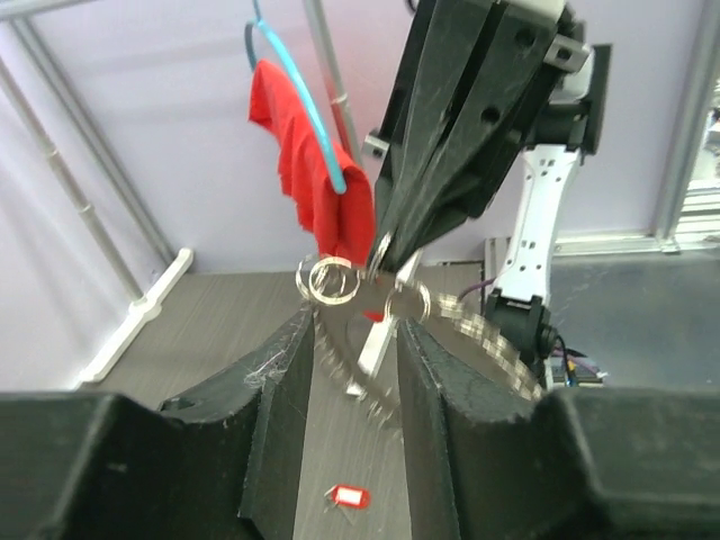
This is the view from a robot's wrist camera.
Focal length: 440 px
Query: From this vantage point, how far off is the spot at pixel (x=512, y=284)? Round it.
Result: 52 cm
Query: Taking depth into account, what's the distance between the spot at pixel (x=565, y=294) and the spot at pixel (x=296, y=393)? Round it.
Result: 68 cm
Query: Between the spot at pixel (x=512, y=284) and the spot at pixel (x=52, y=158), what's the distance? Round it.
Result: 71 cm
Query: Depth reading at the spot at pixel (x=543, y=350)? Round it.
Result: 51 cm
